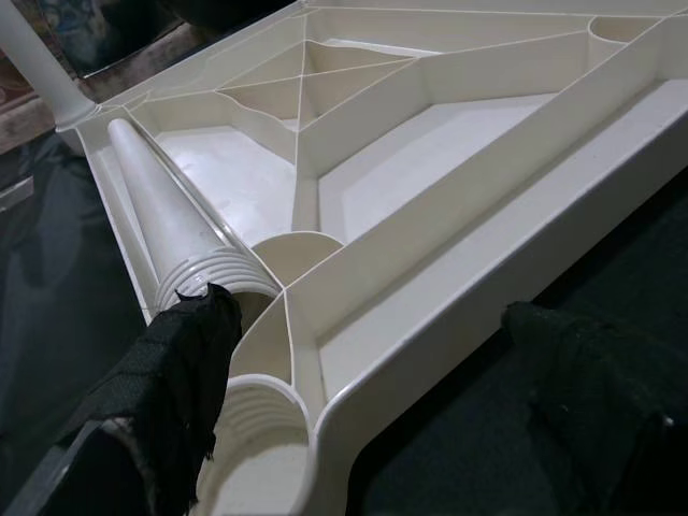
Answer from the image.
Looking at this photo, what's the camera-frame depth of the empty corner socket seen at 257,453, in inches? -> 5.4 inches
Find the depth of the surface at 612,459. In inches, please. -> 2.7 inches
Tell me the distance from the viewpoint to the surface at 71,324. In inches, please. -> 11.1 inches
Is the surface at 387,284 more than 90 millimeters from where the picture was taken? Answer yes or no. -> yes
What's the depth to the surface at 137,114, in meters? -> 0.423 meters
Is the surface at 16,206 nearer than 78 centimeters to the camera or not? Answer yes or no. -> yes
